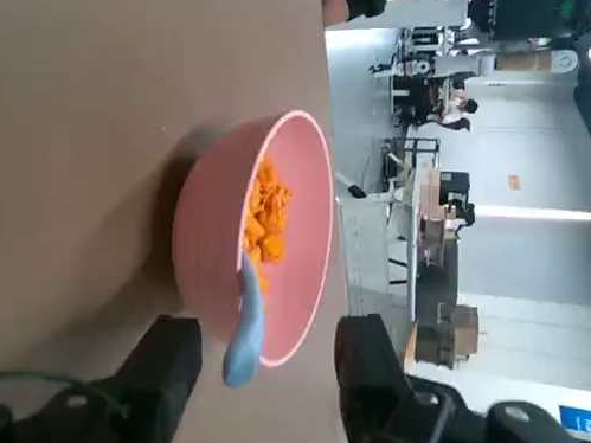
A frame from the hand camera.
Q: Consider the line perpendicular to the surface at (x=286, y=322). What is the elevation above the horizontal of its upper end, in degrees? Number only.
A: 16
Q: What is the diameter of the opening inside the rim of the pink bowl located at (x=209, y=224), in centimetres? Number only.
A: 12.8
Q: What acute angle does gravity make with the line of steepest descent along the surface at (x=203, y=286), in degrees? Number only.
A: 18
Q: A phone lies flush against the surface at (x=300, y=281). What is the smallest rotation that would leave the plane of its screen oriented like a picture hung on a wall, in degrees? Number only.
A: 16
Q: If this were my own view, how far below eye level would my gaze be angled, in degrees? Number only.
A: 19
